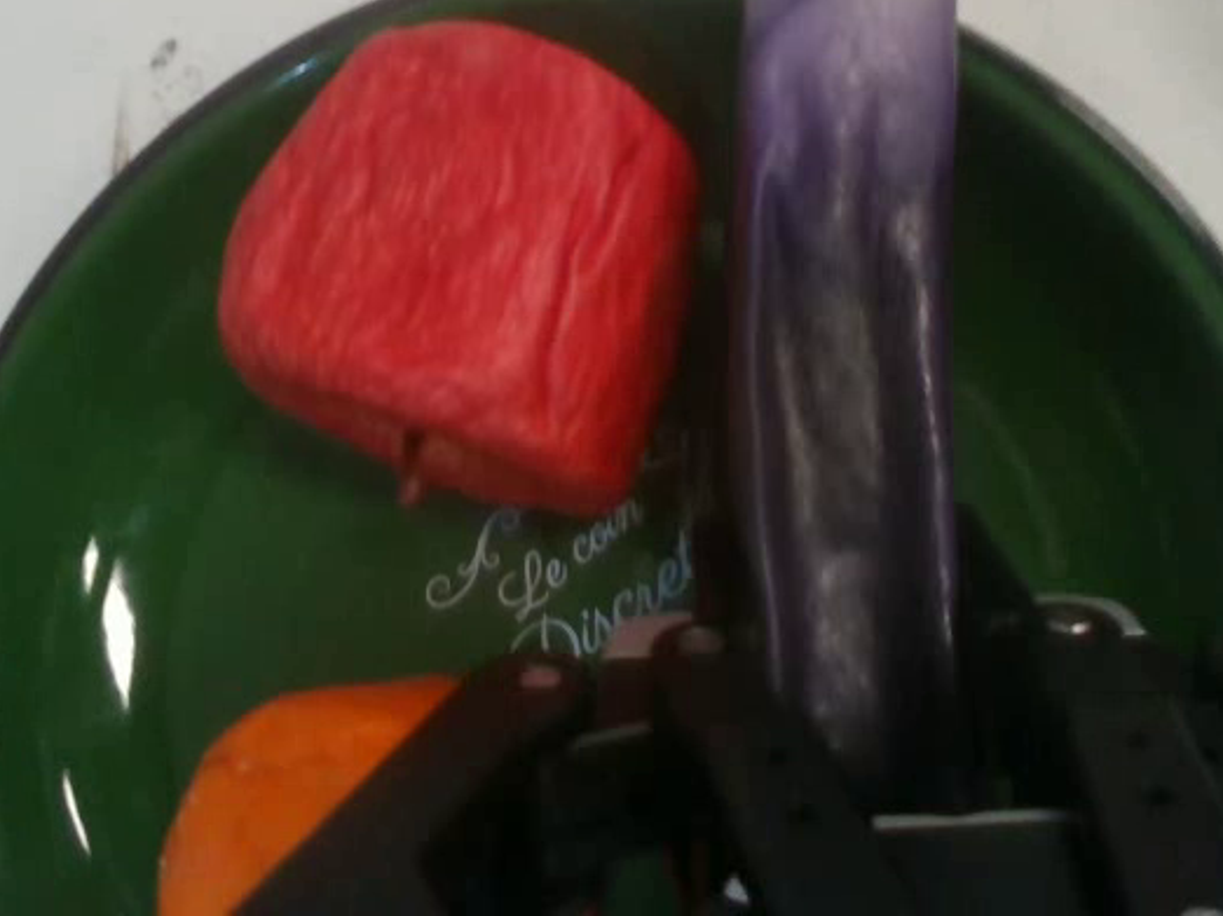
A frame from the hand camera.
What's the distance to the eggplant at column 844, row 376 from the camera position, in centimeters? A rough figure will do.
It's 16 cm away.
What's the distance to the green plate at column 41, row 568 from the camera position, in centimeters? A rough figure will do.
It's 25 cm away.
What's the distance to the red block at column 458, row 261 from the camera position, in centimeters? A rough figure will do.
It's 20 cm away.
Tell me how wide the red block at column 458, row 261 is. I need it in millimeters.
Somewhere near 68 mm.
